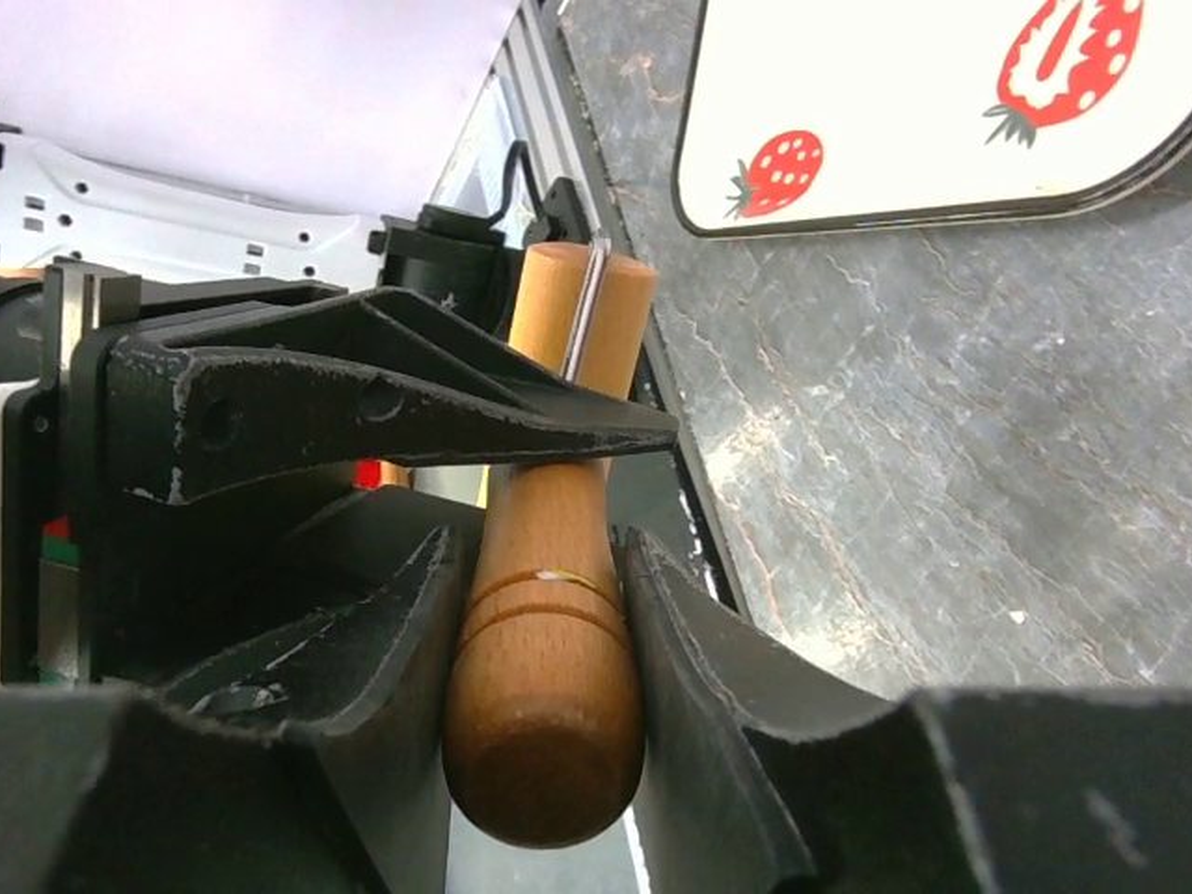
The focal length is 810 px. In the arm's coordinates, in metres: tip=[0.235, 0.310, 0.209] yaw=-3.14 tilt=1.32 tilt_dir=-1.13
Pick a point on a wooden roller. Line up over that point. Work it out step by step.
Wooden roller: pixel (544, 749)
Spot straight below the gripper: (547, 542)
Offset right in the picture ≈ 0.037 m
Offset up in the picture ≈ -0.029 m
Picture right, in the arm's axes = (cos(yaw), sin(yaw)) = (cos(-3.14), sin(-3.14)) = (-1.000, -0.002)
Picture up, in the arm's axes = (-sin(yaw), cos(yaw)) = (0.002, -1.000)
Move = offset right · picture right + offset up · picture up = 0.037 · (-1.000, -0.002) + (-0.029) · (0.002, -1.000) = (-0.037, 0.029) m
New position = tip + move = (0.235, 0.310) + (-0.037, 0.029) = (0.198, 0.339) m
Length of the move = √((-0.037)² + 0.029²) = 0.047 m
Lined up to begin with (within 0.02 m)? 0.047 ≥ 0.02, so no
